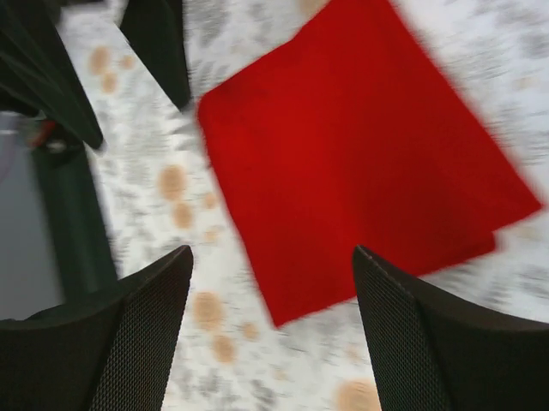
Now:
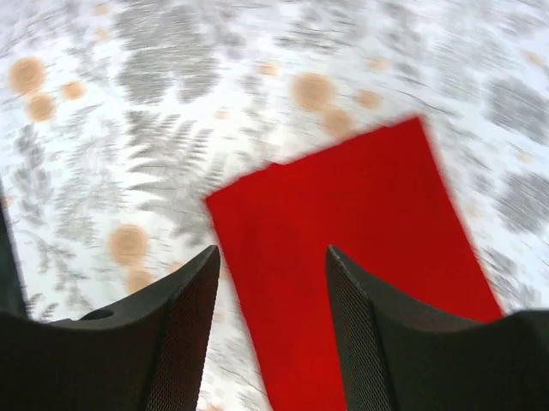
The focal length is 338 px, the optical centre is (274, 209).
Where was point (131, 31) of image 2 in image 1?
out of view
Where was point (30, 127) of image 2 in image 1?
[103, 100]
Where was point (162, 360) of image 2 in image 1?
on the gripper
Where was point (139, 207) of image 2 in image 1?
[177, 148]
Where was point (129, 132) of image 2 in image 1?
hidden
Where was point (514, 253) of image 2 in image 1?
out of view
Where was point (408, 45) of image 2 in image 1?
out of view
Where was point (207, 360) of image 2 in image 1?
[237, 279]
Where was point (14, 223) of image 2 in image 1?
[98, 176]
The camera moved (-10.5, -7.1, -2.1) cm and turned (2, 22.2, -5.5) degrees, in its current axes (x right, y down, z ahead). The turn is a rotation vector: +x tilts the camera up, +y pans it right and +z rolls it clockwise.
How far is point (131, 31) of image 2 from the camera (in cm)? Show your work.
Match in image 1: out of view, so can't triangulate
Depth by eye: about 35.1 cm
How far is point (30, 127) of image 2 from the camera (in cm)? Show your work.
Match in image 1: (103, 100)
Lens distortion: small
Corrected for the turn = (103, 100) rotated by (-2, -22.2, 5.5) degrees = (-93, 49)
Disparity in x = -93 - 30 = -123 px
Pixels from centre = -93 - 274 = -367 px
Depth = (focal length * move right - pixels from centre * move ahead) / disparity = (338 * (-10.5) - (-367) * (-2.1)) / (-123) = (-3549 - 770.7) / (-123) = -4319.7 / (-123) = 35.1 cm
